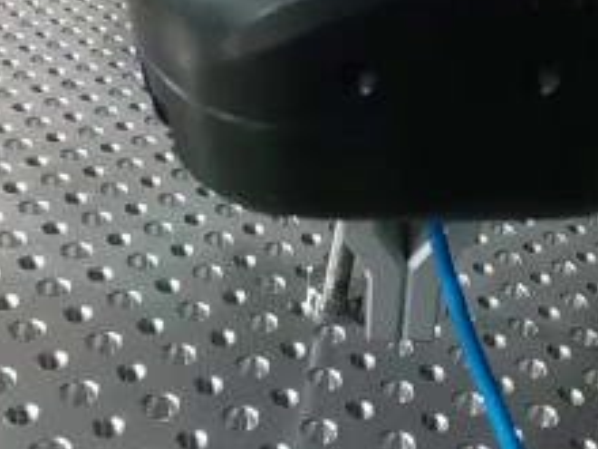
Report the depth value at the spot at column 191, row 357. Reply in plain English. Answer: The camera is separated from the spot at column 191, row 357 by 22.4 centimeters.
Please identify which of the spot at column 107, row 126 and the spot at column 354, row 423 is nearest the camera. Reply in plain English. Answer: Of the spot at column 107, row 126 and the spot at column 354, row 423, the one in front from the camera's view is the spot at column 354, row 423.
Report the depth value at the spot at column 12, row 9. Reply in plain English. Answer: From the lens, the spot at column 12, row 9 is about 42.6 centimeters away.
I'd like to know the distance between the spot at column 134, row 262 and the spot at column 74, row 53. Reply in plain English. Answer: A string stretched from the spot at column 134, row 262 to the spot at column 74, row 53 would measure 16.9 centimeters.
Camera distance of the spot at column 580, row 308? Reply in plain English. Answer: The depth of the spot at column 580, row 308 is 26.7 centimeters.
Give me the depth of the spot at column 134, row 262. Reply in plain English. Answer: The distance from the camera to the spot at column 134, row 262 is 25.8 centimeters.
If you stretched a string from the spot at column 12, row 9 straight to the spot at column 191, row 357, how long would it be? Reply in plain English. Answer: The spot at column 12, row 9 and the spot at column 191, row 357 are 27.2 centimeters apart.
